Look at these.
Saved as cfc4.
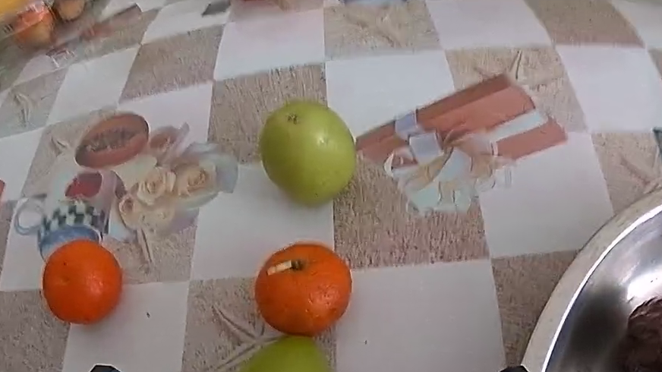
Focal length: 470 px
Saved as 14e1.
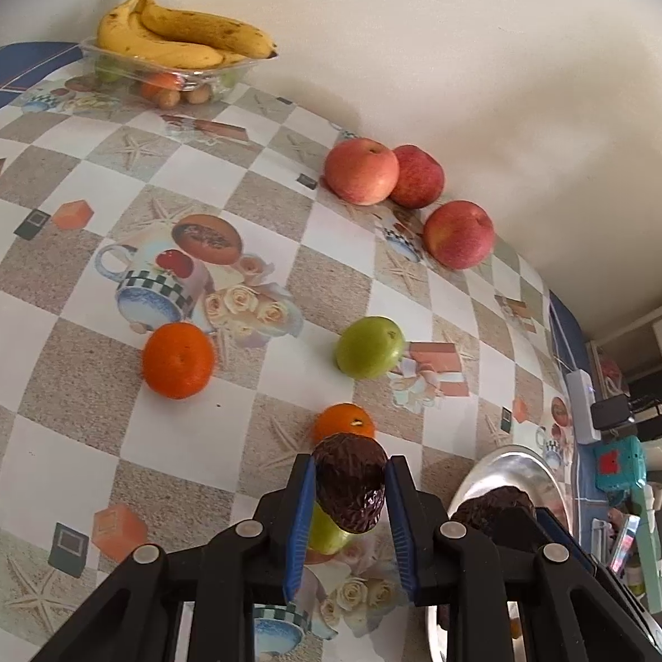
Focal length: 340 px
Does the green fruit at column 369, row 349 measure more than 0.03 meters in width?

yes

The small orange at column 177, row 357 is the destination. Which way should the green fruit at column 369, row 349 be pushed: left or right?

left

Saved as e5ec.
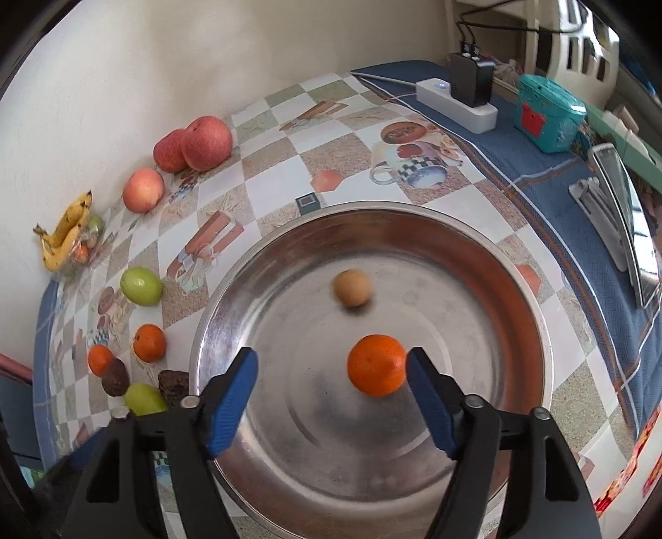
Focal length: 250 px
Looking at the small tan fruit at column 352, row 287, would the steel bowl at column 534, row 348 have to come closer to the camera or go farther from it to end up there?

farther

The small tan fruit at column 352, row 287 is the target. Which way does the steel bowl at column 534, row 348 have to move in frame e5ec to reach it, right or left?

left

